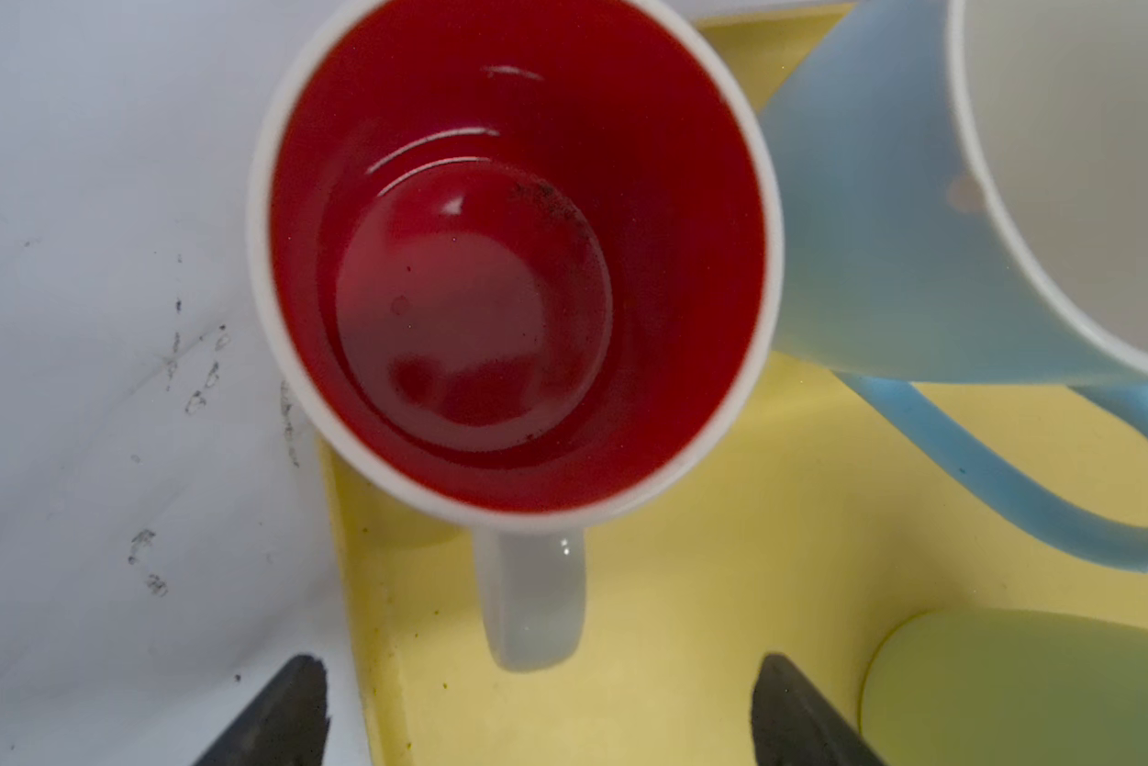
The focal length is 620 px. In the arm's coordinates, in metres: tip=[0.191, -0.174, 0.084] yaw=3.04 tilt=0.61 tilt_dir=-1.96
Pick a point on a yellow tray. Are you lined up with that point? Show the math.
Yellow tray: pixel (669, 715)
Spot straight below the gripper: (518, 663)
Gap right in the image ≈ 0.053 m
Gap up in the image ≈ -0.038 m
Image right, in the arm's axes = (cos(yaw), sin(yaw)) = (cos(3.04), sin(3.04)) = (-0.995, 0.101)
Image up, in the arm's axes = (-sin(yaw), cos(yaw)) = (-0.101, -0.995)
Move = gap right × image right + gap up × image up = 0.053 × (-0.995, 0.101) + (-0.038) × (-0.101, -0.995) = (-0.049, 0.043) m
Target = tip + move = (0.191, -0.174) + (-0.049, 0.043) = (0.142, -0.131) m
Distance to move = √((-0.049)² + 0.043²) = 0.065 m
Lined up (within 0.02 m)? 0.065 ≥ 0.02, so no
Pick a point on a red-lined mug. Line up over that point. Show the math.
Red-lined mug: pixel (506, 237)
Spot straight below the gripper: (518, 663)
Gap right in the image ≈ 0.005 m
Gap up in the image ≈ 0.086 m
Image right, in the arm's axes = (cos(yaw), sin(yaw)) = (cos(3.04), sin(3.04)) = (-0.995, 0.101)
Image up, in the arm's axes = (-sin(yaw), cos(yaw)) = (-0.101, -0.995)
Move = gap right × image right + gap up × image up = 0.005 × (-0.995, 0.101) + 0.086 × (-0.101, -0.995) = (-0.014, -0.085) m
Target = tip + move = (0.191, -0.174) + (-0.014, -0.085) = (0.177, -0.259) m
Distance to move = √((-0.014)² + (-0.085)²) = 0.086 m
Lined up already (within 0.02 m)? 0.086 ≥ 0.02, so no
